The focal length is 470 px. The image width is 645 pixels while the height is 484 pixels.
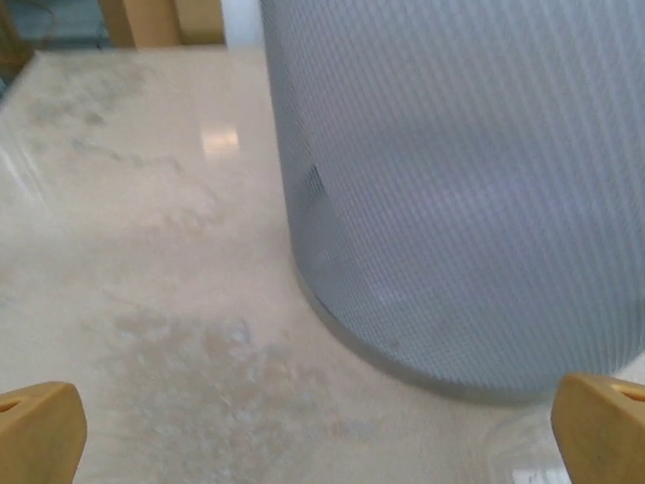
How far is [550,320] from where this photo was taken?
0.168 meters

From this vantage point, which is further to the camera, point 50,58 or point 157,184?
point 50,58

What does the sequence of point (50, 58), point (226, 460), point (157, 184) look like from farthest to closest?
point (50, 58) → point (157, 184) → point (226, 460)

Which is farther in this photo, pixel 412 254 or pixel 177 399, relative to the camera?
pixel 177 399

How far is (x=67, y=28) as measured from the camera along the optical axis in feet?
6.879

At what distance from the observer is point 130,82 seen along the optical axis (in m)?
0.430

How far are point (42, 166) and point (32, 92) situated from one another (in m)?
0.120

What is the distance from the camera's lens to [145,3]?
0.976 meters

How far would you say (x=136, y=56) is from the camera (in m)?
0.466

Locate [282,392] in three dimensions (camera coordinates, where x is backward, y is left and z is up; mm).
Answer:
(-230, 19, -73)

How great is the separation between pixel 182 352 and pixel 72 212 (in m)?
0.141

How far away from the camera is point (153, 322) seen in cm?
25.5

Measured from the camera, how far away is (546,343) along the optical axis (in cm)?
18.0

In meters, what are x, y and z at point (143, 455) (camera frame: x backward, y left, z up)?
(-0.209, 0.080, -0.095)

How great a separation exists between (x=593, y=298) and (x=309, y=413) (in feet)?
0.434

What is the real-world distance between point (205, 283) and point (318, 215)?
0.109 metres

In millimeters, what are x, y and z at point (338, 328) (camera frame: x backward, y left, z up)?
(-243, -8, -44)

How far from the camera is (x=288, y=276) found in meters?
0.279

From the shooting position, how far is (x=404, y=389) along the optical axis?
0.233m

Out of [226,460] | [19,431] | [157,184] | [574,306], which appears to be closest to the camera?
[19,431]

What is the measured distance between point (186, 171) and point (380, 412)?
21.8cm

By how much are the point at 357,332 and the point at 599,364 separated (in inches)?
4.12

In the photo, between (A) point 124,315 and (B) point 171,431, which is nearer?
(B) point 171,431
